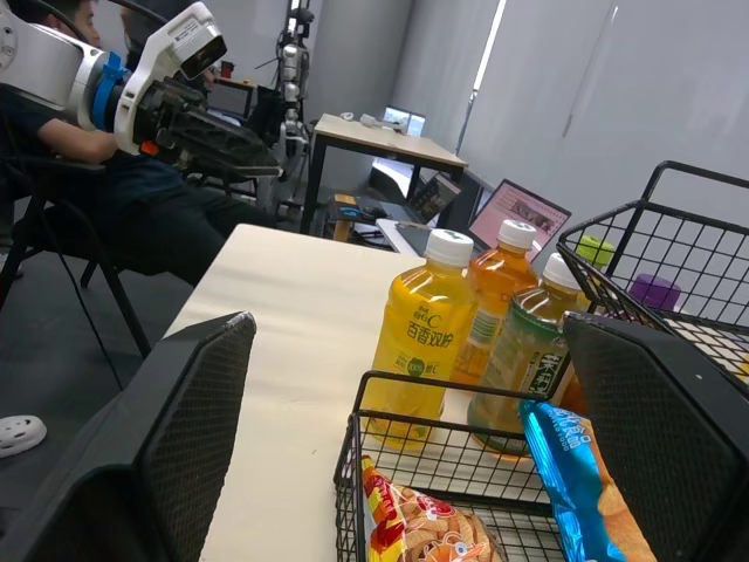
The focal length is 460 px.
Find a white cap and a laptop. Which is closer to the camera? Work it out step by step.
White cap: pixel (451, 248), depth ≈ 30.5 cm
Laptop: pixel (510, 201), depth ≈ 138.7 cm
Depths: 30.5 < 138.7
Answer: white cap
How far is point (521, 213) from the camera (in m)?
1.331
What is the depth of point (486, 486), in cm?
31.1
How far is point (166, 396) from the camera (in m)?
0.064
